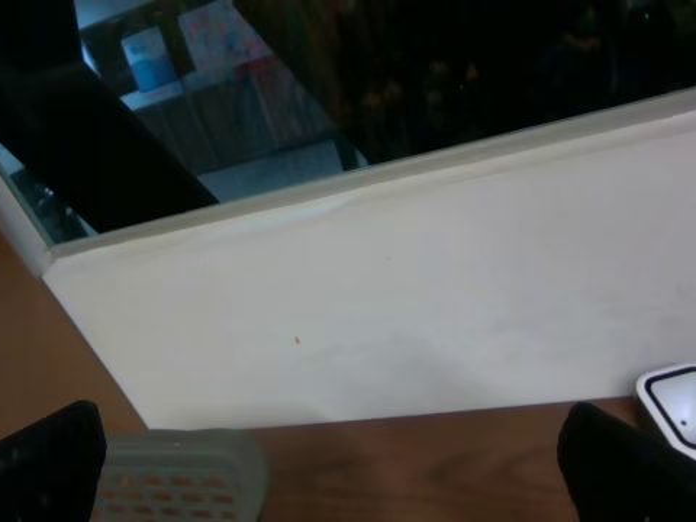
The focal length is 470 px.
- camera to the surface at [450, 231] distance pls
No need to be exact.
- 56 centimeters
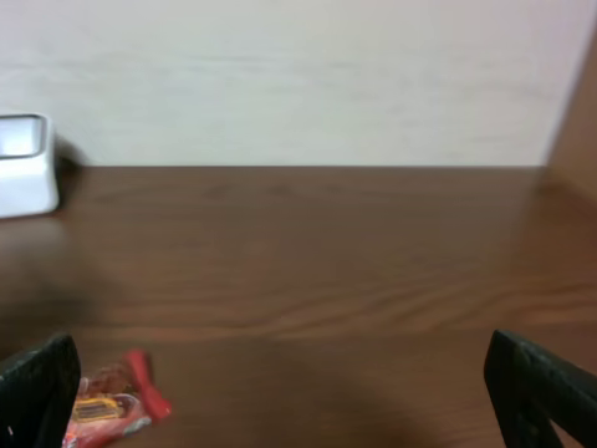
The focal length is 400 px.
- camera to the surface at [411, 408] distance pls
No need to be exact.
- 28 centimeters
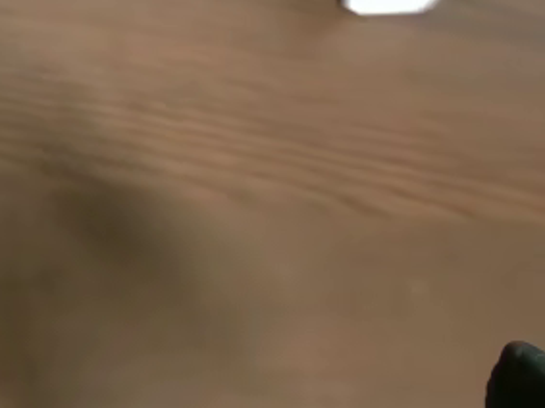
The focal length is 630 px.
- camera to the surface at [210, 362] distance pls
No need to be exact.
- 37 centimeters
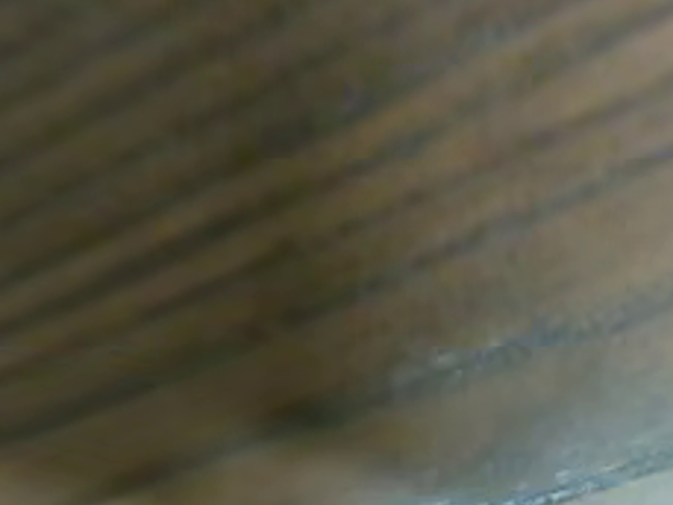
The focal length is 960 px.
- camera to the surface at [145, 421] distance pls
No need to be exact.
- 12 centimeters
